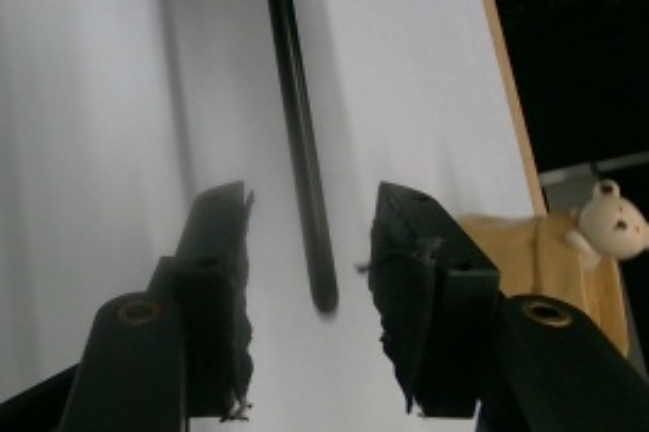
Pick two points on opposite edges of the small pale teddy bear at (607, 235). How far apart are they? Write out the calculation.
Actual span: about 3.1 cm
Edge pixels: (584, 260), (635, 208)
Span in the image = sqrt((635 - 584)^2 + (260 - 208)^2) = 73 px
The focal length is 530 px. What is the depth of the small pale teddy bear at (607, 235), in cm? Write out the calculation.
Distance = focal length * actual span / span in the image = 530 * 3.1 / 73 = 22.5 cm
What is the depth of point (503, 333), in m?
0.069
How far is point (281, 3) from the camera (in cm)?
12.1
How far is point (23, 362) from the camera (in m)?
0.143
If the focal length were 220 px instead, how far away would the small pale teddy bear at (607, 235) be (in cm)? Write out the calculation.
Distance = focal length * actual span / span in the image = 220 * 3.1 / 73 = 9.3 cm
